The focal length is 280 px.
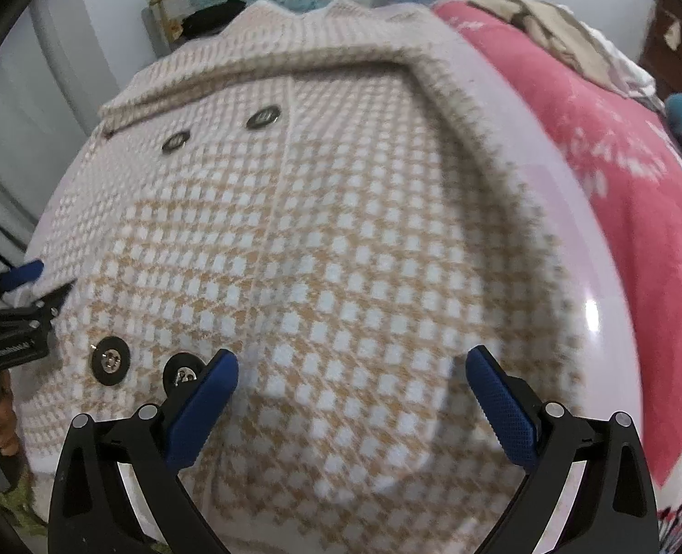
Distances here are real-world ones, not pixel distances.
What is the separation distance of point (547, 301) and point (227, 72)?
29.8cm

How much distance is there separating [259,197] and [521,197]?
13.0 cm

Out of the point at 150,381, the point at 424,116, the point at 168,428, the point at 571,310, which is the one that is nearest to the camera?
the point at 168,428

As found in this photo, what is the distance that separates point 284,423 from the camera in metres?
0.095

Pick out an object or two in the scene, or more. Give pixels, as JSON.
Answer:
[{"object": "red blanket", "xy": [621, 193]}]

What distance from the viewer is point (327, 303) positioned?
0.114 metres

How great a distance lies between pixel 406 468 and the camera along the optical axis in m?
0.088

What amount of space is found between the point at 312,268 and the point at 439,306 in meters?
0.057

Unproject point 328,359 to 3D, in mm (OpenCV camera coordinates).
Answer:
(-5, 33, 109)

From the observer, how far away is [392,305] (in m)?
0.119

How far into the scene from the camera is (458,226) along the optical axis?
13.4 centimetres

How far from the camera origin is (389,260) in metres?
0.126

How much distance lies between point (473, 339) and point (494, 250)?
49mm

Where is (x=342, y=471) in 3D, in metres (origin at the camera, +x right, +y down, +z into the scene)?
(0.000, 0.078, 0.093)

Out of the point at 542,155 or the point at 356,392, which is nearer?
the point at 356,392

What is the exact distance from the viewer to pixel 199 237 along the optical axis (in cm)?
13.2

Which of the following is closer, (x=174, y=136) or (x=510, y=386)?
(x=510, y=386)

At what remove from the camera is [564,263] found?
0.292 feet
